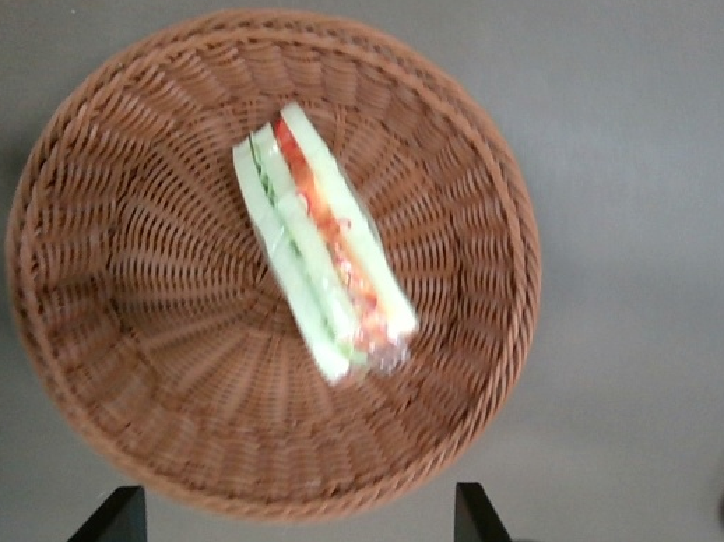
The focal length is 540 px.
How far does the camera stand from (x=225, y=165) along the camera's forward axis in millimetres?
321

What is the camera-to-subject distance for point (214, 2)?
1.040 ft

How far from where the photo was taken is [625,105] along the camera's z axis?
340 mm

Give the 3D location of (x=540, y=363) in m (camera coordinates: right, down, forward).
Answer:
(0.126, 0.066, 0.376)

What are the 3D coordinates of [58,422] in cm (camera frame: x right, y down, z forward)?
(-20.6, 10.3, 36.8)

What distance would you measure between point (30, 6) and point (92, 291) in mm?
165

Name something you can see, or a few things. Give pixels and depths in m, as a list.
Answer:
- sandwich (324,260): 0.247 m

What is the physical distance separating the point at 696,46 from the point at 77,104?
1.186 feet

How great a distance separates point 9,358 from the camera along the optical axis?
357 mm

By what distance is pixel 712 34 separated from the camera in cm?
33.3

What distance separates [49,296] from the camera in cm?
30.6

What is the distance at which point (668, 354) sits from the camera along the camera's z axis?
38.0 centimetres

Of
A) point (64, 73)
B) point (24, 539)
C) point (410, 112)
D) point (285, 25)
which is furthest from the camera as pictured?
point (24, 539)

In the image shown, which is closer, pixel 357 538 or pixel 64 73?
pixel 64 73

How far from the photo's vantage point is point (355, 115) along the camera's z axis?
1.048 feet

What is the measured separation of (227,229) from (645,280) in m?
0.280

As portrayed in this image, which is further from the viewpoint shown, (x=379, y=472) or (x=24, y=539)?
(x=24, y=539)

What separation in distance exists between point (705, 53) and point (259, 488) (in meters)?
0.392
